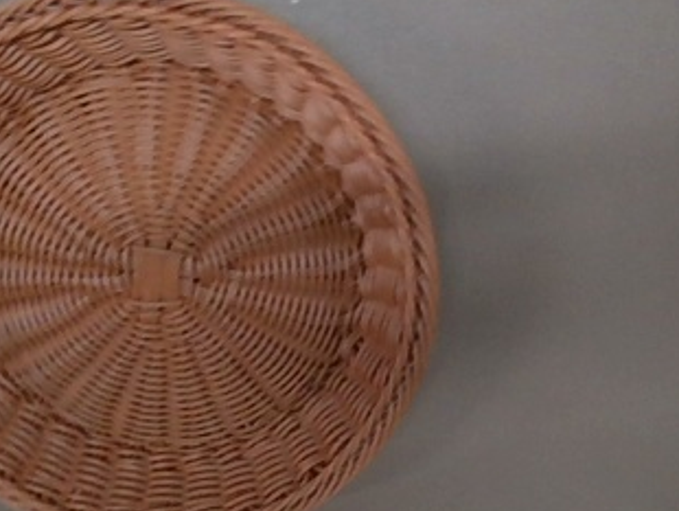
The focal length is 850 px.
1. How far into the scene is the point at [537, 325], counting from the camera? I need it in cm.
Approximately 49.2 cm.
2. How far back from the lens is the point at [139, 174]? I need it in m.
About 0.456 m from the camera.
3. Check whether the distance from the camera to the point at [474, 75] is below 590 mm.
yes
